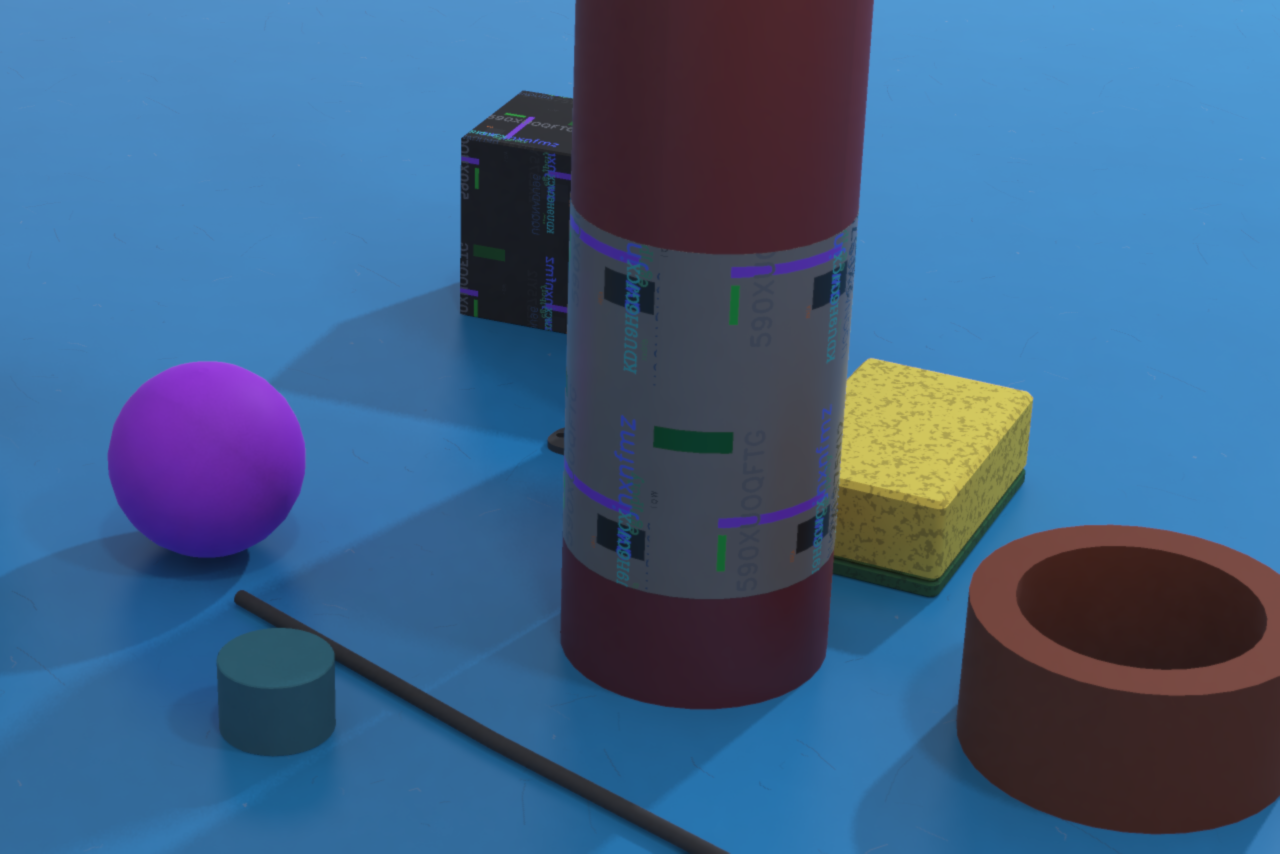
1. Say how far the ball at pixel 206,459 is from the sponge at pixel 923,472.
My estimate is 24.2 centimeters.
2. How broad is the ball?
About 6.5 centimeters across.
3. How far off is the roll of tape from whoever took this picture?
That's 81.0 centimeters.
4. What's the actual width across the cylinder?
3.5 centimeters, roughly.
